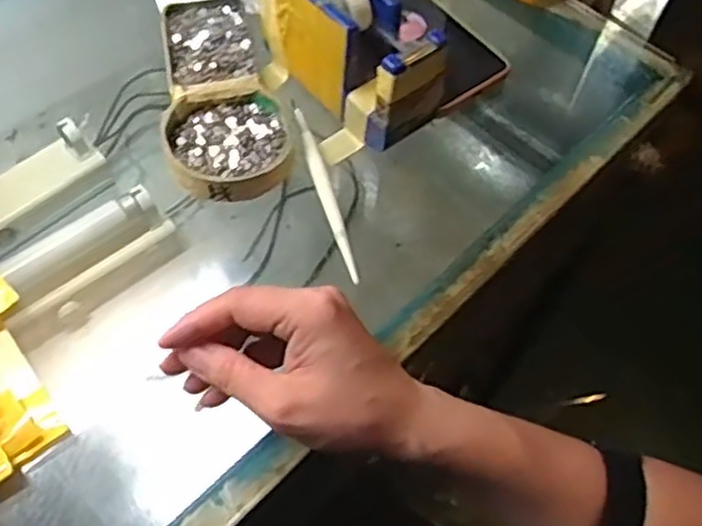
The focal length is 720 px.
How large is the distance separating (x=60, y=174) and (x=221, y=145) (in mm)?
246

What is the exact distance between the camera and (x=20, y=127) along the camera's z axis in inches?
27.25

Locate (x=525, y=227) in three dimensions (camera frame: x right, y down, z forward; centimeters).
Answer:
(11.0, -2.3, 45.6)

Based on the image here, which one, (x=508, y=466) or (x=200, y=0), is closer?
(x=508, y=466)

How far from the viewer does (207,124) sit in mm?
468

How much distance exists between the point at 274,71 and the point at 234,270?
0.191m

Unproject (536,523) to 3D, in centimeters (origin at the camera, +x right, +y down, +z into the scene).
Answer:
(9.5, 13.3, 37.6)

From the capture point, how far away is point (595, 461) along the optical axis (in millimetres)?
378

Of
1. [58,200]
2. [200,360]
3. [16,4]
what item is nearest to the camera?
[200,360]

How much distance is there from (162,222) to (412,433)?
0.332 meters

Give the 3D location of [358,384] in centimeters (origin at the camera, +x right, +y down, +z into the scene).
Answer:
(0.4, 5.6, 33.6)

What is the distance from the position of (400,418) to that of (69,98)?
1.731ft

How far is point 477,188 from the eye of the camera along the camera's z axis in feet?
2.316

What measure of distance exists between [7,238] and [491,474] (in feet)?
1.502

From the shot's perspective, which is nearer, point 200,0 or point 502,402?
point 200,0

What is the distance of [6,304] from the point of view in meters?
0.394

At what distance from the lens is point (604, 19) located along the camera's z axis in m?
0.559

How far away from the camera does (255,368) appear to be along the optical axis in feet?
1.129

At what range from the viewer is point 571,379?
1239mm

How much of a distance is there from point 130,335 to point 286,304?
310mm

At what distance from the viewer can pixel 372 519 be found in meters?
0.592

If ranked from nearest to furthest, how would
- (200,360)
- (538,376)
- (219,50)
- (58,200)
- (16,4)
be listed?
1. (200,360)
2. (219,50)
3. (58,200)
4. (16,4)
5. (538,376)

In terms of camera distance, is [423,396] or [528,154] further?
[528,154]
